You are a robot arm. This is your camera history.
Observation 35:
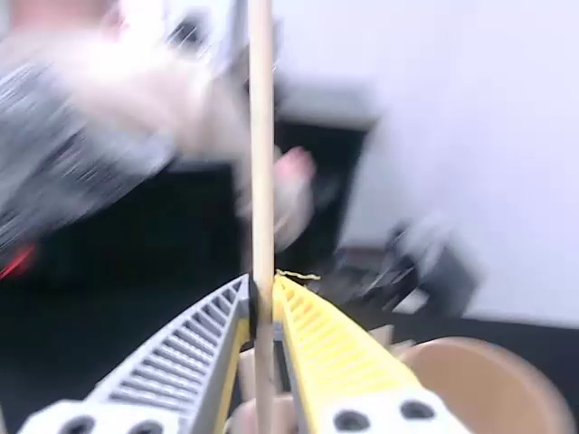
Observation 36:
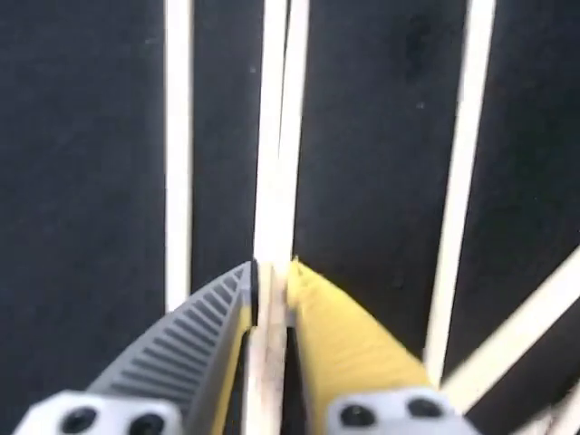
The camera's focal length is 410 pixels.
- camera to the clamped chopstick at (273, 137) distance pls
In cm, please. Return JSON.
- {"answer_cm": 11.0}
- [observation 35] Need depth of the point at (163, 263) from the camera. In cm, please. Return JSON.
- {"answer_cm": 53.3}
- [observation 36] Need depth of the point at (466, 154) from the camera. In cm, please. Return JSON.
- {"answer_cm": 11.1}
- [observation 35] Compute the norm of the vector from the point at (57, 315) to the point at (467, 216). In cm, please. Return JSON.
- {"answer_cm": 121.7}
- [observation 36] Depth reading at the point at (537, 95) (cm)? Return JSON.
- {"answer_cm": 10.7}
